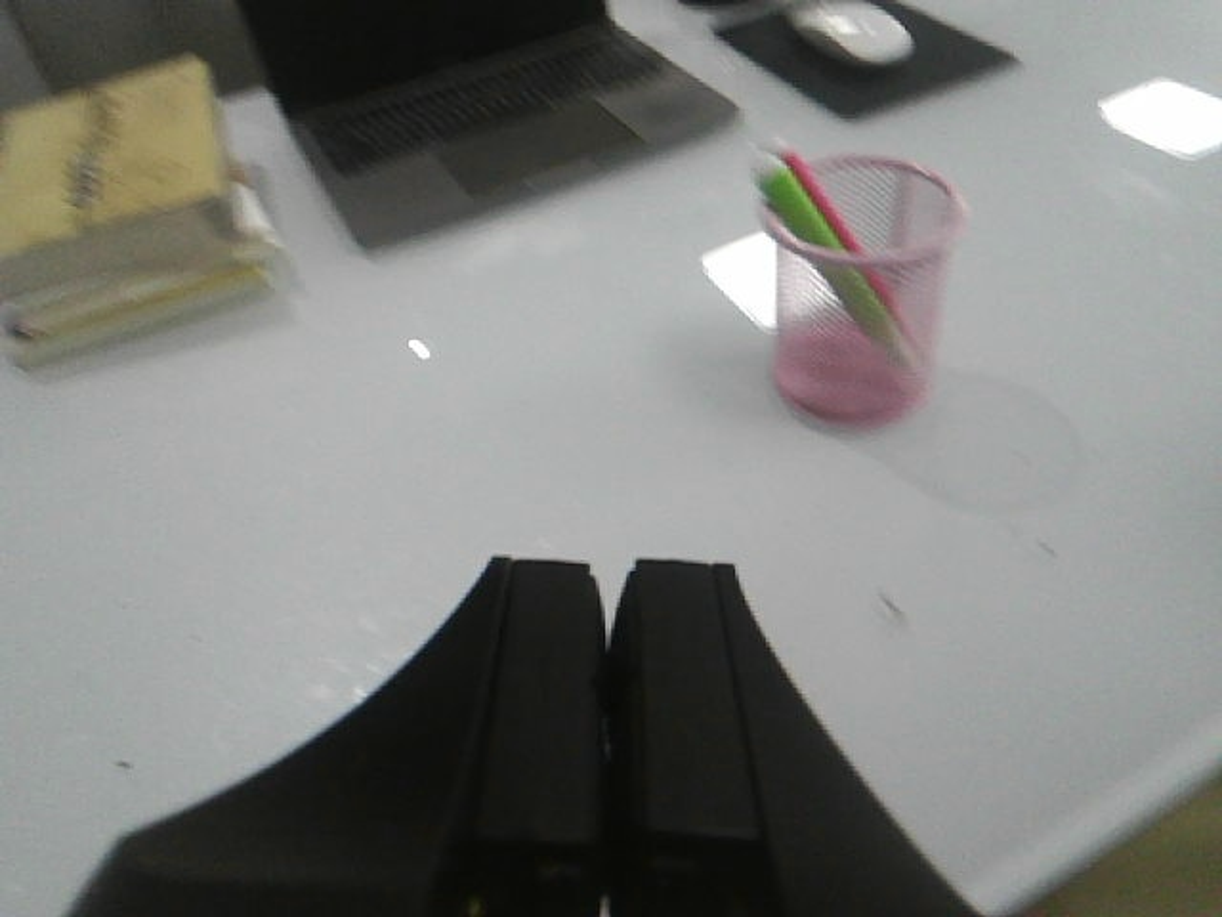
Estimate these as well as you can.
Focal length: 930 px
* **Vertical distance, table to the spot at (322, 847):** 268 millimeters.
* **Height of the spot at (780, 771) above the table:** 254 millimeters.
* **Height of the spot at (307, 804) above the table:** 265 millimeters.
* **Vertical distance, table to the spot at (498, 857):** 257 millimeters.
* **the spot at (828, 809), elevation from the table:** 255 millimeters.
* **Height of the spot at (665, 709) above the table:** 251 millimeters.
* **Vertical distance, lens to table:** 330 millimeters.
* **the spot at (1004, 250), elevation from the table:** 0 millimeters.
